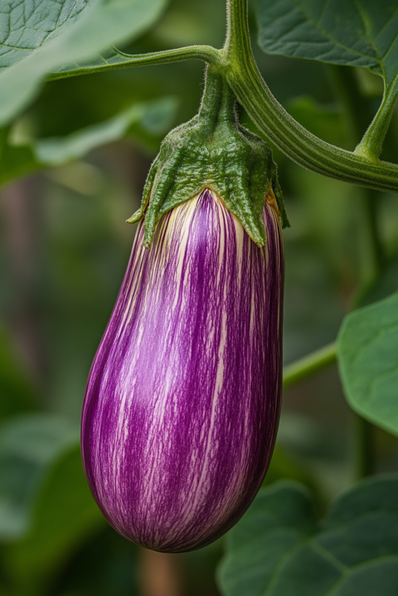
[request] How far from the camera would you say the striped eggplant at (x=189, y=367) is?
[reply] It's about 31.9 centimeters away.
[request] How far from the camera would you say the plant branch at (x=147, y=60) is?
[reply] It's about 33.1 centimeters away.
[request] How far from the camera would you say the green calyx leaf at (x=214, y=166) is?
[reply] It's about 33.7 centimeters away.
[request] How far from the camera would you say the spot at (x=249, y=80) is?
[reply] It's about 32.7 centimeters away.
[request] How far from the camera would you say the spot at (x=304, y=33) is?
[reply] It's about 37.3 centimeters away.
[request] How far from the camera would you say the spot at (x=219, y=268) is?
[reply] It's about 33.0 centimeters away.
